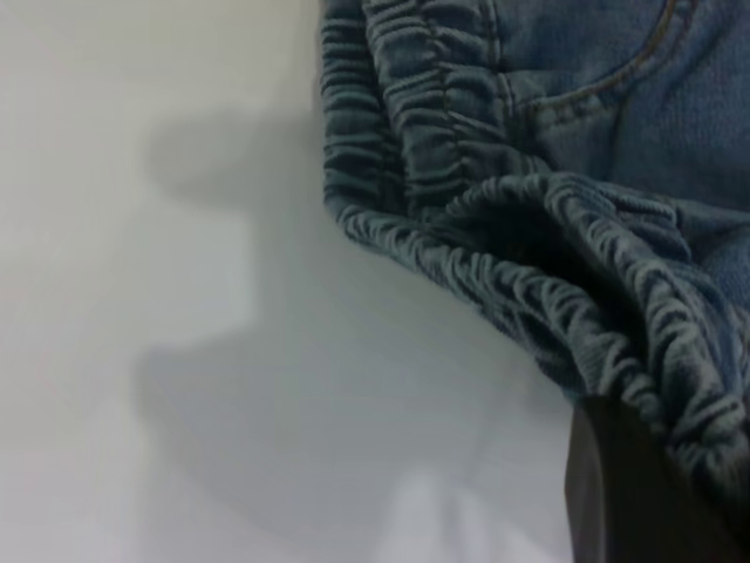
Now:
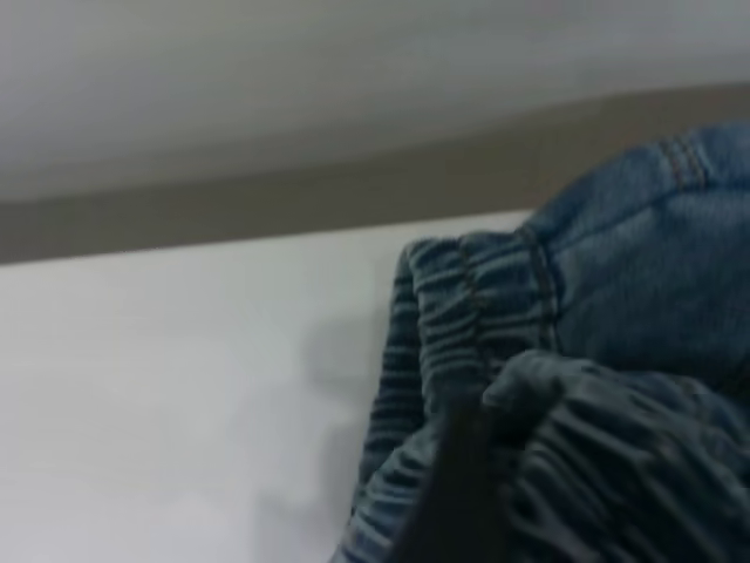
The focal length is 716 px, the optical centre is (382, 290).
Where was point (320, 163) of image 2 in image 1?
out of view
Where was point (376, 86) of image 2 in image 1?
out of view
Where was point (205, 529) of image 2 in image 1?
out of view
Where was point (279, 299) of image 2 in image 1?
out of view
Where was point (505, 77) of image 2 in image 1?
out of view
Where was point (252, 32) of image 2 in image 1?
out of view
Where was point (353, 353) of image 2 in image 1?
out of view
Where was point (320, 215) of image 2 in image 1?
out of view
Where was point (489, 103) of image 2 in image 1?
out of view
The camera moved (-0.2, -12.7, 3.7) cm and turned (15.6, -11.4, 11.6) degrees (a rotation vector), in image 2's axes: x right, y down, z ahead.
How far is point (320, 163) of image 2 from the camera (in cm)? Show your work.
In image 1: out of view, so can't triangulate
Estimated depth ≈ 26.1 cm
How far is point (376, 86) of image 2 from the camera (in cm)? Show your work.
In image 1: out of view, so can't triangulate
Estimated depth ≈ 26.4 cm
